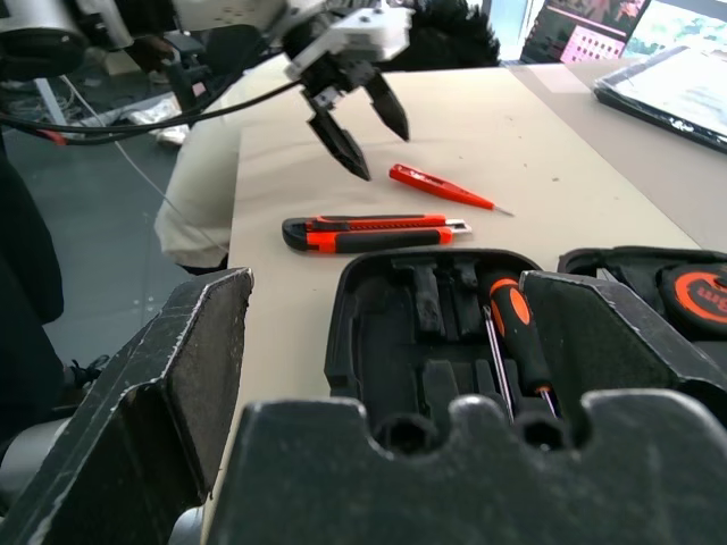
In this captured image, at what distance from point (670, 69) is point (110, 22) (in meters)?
0.646

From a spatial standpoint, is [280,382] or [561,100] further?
[561,100]

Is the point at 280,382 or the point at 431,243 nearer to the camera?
the point at 280,382

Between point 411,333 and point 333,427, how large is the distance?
9.51 inches

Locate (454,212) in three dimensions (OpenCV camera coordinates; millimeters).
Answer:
(85, -48, 401)

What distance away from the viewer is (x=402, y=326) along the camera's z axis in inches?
11.55

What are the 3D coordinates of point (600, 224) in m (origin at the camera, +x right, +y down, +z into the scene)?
(0.208, -0.037, 0.389)

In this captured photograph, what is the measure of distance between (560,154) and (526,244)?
0.170m

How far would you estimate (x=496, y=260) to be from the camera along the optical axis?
1.040 feet

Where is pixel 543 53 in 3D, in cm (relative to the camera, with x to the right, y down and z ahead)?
(43.8, -50.8, 107.1)

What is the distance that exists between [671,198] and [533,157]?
0.133 metres

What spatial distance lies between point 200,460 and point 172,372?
16 millimetres

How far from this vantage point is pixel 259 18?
34.4cm

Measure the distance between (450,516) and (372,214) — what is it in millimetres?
365

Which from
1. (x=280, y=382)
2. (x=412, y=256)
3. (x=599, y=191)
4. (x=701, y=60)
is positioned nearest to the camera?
(x=280, y=382)

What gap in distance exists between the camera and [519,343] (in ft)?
0.868

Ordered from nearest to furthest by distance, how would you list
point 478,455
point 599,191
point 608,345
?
1. point 478,455
2. point 608,345
3. point 599,191

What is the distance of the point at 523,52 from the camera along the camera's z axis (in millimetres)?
1138

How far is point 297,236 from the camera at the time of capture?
1.166 feet

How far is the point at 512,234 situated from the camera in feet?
1.241

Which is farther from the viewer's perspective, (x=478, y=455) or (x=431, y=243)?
(x=431, y=243)

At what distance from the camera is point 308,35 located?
348mm

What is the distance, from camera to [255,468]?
0.153ft
